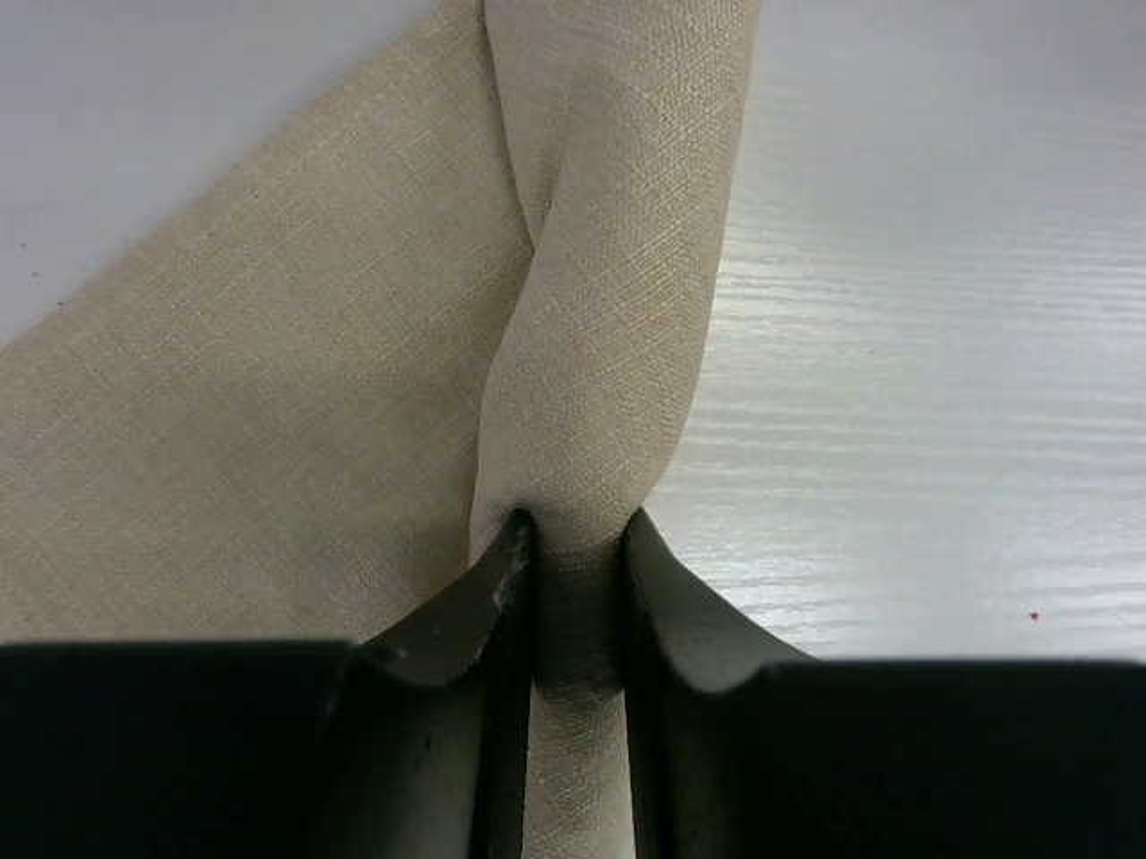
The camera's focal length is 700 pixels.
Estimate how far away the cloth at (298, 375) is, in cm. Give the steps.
Physical span ~ 13.6 cm
Edges: (27, 334), (678, 433)
Apparent span = sqrt((678 - 27)**2 + (433 - 334)**2) = 658 px
Depth = focal length * physical span / apparent span = 700 * 13.6 / 658 = 14.5 cm
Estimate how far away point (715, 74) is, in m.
0.126
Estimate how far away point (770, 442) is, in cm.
16.2
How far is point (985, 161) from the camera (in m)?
0.161
